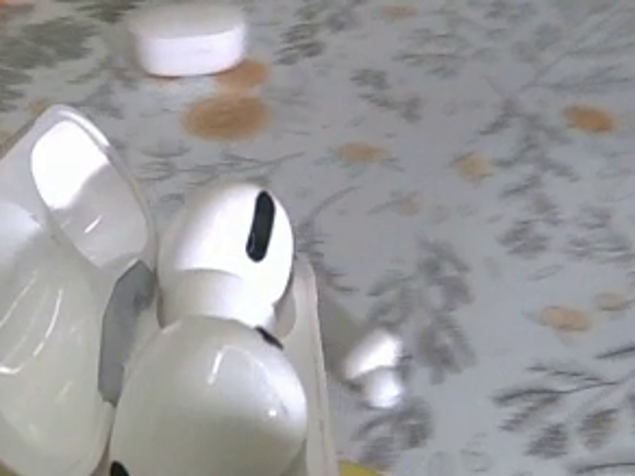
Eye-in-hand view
Scanning the photo from its left edge to its right, does the centre come before or after the seated earbud near 212,411? After.
From the viewpoint of someone looking out from the camera, is the small white oval case near 192,38 on their right or left? Left.
If the small white oval case near 192,38 were slid sideways to the nearer side edge of the photo, which edge would it reach, right or left? Left.
If the goal is to get the seated earbud near 212,411 farther from the photo's vertical midline, should I tap its right or left side? Right.
